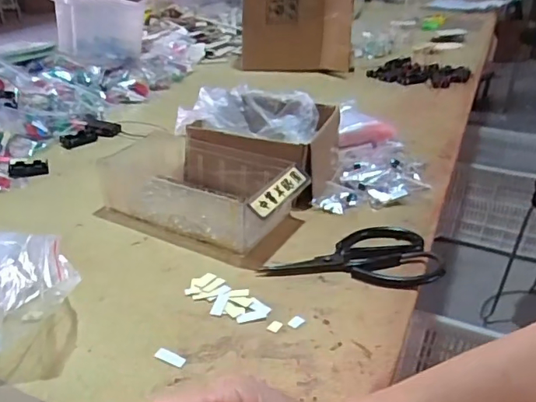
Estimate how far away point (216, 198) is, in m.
0.60
